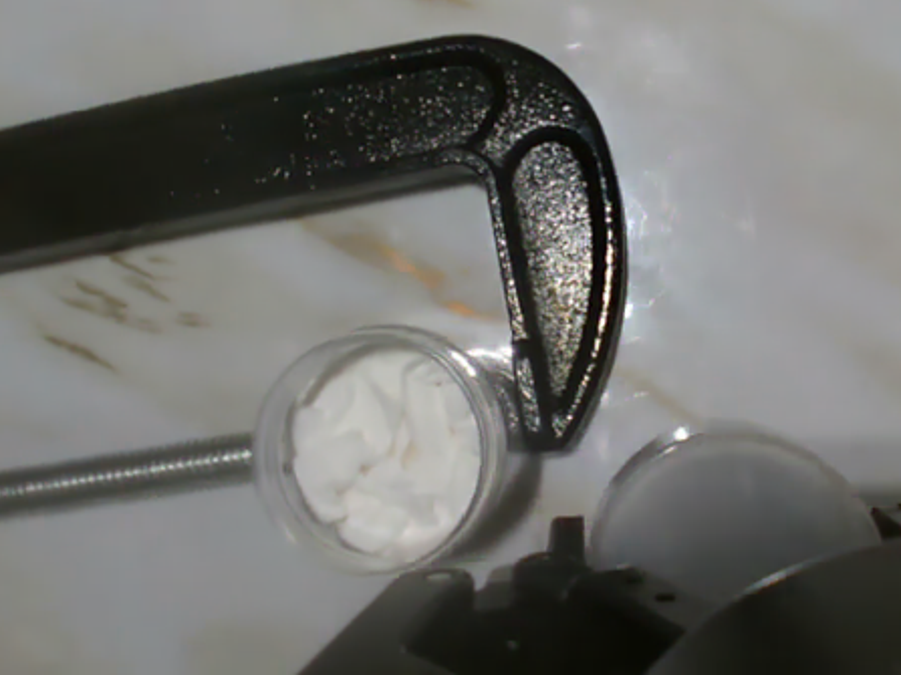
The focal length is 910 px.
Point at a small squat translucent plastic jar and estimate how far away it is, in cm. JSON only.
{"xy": [494, 412], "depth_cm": 24.8}
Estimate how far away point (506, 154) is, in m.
0.295
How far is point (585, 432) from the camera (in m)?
0.304
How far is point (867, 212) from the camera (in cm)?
30.1
